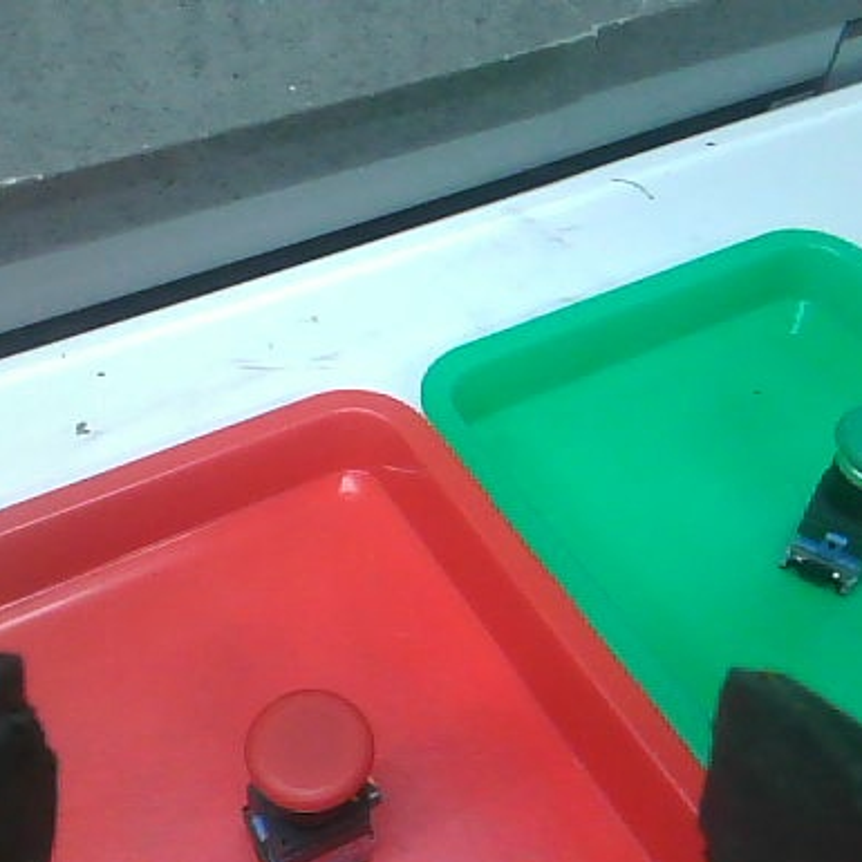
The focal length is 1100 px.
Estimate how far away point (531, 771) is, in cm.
39.9
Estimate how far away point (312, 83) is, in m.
0.518
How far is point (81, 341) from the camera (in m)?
0.535
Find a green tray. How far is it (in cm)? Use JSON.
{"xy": [648, 426], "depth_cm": 51.3}
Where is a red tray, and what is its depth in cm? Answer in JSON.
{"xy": [310, 547], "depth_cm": 46.0}
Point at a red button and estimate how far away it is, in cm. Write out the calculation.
Location: (310, 744)
Edges: (245, 751), (372, 751)
Span in the image = 372 - 245 = 127 px
Real span ≈ 3.7 cm
Distance from the camera = focal length · real span / span in the image = 1100 · 3.7 / 127 = 32.0 cm
